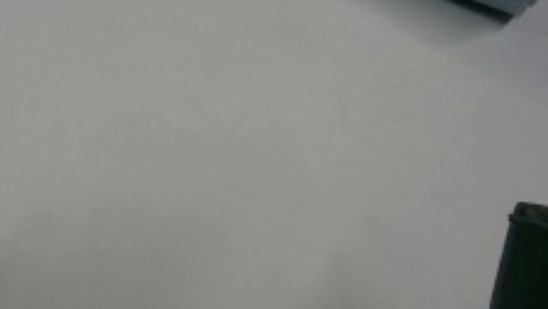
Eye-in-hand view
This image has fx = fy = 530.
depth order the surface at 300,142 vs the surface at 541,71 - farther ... the surface at 541,71
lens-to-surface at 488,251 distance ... 175 millimetres
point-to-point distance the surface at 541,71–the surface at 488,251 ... 103 millimetres
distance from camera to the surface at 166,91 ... 191 millimetres
